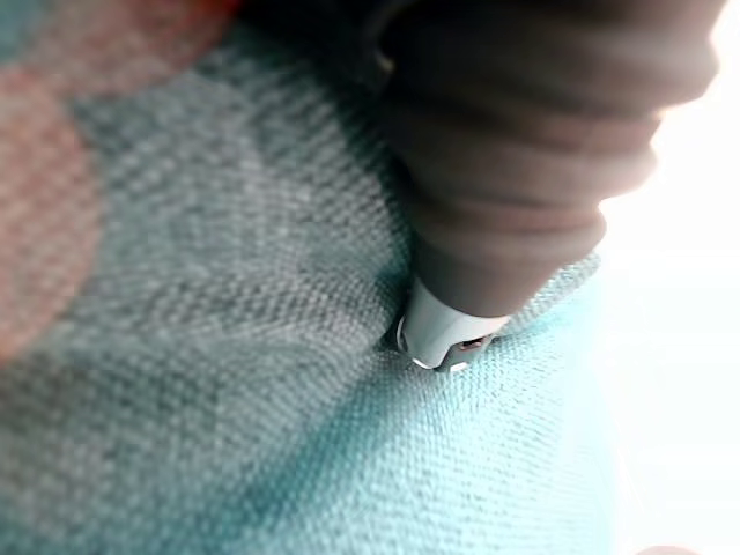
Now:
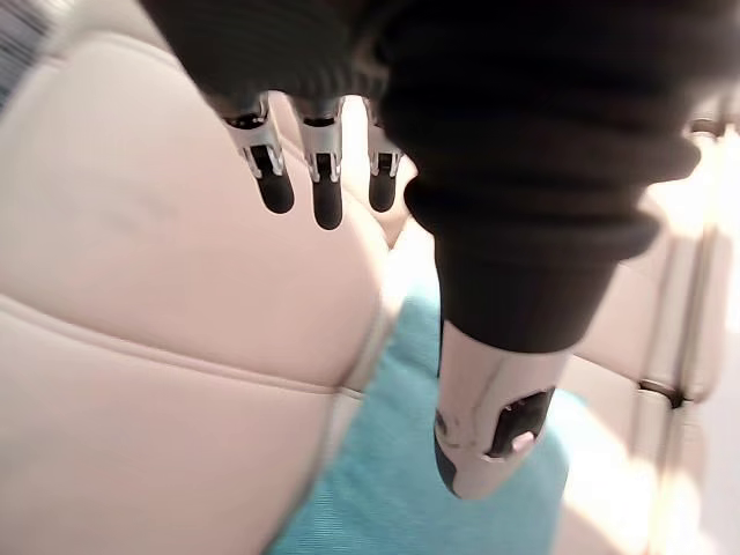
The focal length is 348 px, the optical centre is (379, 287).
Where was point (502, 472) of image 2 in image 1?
moved
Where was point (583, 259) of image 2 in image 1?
on the gripper
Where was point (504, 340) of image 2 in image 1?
on the gripper
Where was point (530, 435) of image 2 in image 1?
on the gripper
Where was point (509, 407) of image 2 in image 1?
on the gripper
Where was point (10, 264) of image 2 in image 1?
out of view
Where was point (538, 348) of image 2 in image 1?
on the gripper
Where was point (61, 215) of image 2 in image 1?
out of view
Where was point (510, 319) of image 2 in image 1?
on the gripper
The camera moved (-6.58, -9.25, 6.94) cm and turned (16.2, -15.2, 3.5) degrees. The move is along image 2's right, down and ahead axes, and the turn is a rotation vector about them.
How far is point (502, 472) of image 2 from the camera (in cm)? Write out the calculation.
In image 1: it moved, so can't triangulate
Depth by eye ~ 8.8 cm
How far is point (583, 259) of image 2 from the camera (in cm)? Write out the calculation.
In image 1: it moves with the camera, so can't triangulate
Depth by eye ~ 5.9 cm
